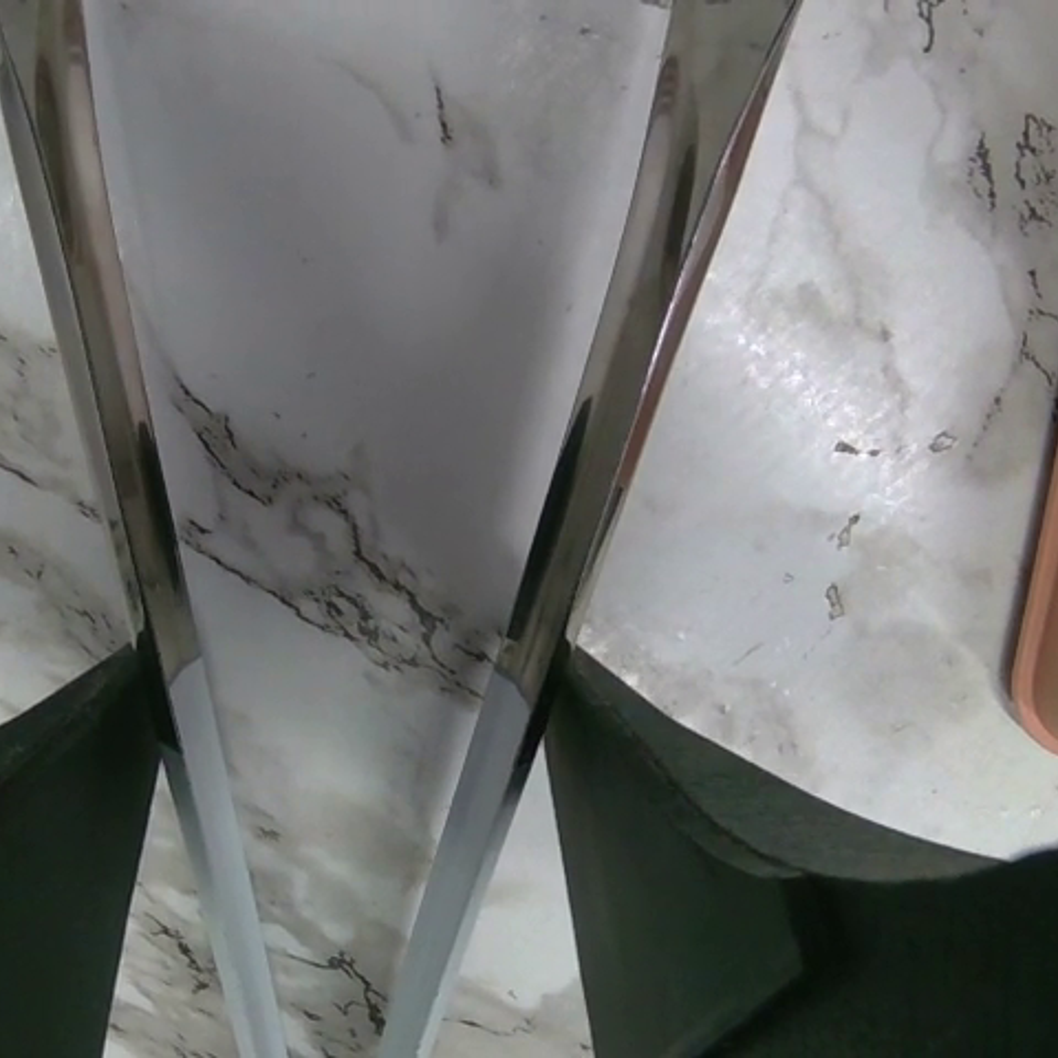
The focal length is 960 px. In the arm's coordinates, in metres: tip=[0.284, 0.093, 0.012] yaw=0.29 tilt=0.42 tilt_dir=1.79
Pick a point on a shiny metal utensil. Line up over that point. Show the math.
Shiny metal utensil: at (735, 67)
Going straight down, the gripper lands at: (351, 652)
Error right in the image ≈ 0.047 m
Error up in the image ≈ 0.083 m
Image right, in the arm's axes = (cos(yaw), sin(yaw)) = (cos(0.29), sin(0.29)) = (0.958, 0.286)
Image up, in the arm's axes = (-sin(yaw), cos(yaw)) = (-0.286, 0.958)
Move = error right × image right + error up × image up = 0.047 × (0.958, 0.286) + 0.083 × (-0.286, 0.958) = (0.021, 0.093) m
Target = tip + move = (0.284, 0.093) + (0.021, 0.093) = (0.305, 0.186) m
Length of the move = √(0.021² + 0.093²) = 0.095 m
Already lined up (within 0.02 m)? 0.095 ≥ 0.02, so no
